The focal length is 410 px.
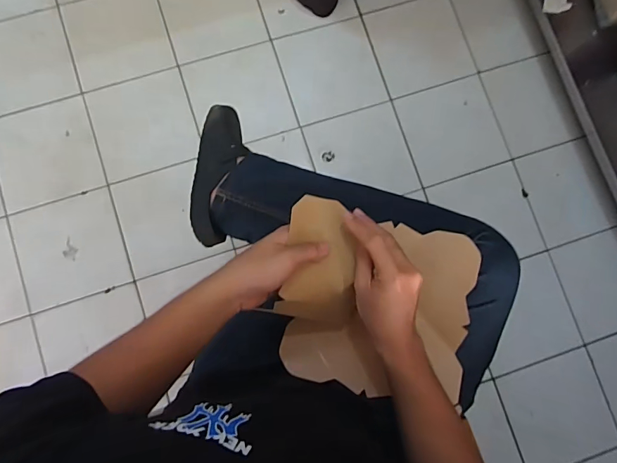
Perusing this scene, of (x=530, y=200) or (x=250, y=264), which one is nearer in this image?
(x=250, y=264)

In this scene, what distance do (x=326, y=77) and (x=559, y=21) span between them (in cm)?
73.1

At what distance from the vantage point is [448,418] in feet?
1.45

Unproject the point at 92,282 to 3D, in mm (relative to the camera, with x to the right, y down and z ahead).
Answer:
(-595, 141, 1147)

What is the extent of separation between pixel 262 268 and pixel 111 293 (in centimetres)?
88.1

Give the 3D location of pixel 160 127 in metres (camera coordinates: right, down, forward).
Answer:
(-0.428, -0.303, 1.193)

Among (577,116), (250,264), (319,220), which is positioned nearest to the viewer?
(250,264)

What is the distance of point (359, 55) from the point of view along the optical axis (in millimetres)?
1219

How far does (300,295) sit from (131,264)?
84.9cm

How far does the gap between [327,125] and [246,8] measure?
437 mm

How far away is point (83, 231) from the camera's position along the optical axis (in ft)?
3.81

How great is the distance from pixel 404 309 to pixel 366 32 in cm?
105.6

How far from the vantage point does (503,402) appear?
1.07m

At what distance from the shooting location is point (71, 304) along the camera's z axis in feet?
3.73

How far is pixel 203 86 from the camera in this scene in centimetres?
120.6

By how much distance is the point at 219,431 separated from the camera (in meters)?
0.31

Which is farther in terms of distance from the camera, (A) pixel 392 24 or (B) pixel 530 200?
(A) pixel 392 24

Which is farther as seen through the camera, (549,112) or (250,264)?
(549,112)

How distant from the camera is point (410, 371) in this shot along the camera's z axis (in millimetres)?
448

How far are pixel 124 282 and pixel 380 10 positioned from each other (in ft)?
3.69

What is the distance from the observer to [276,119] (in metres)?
1.21

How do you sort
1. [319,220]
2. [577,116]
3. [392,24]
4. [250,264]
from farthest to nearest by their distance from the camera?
[392,24] > [577,116] > [319,220] > [250,264]

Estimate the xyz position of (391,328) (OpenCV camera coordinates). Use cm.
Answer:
(9.3, 10.8, 44.6)
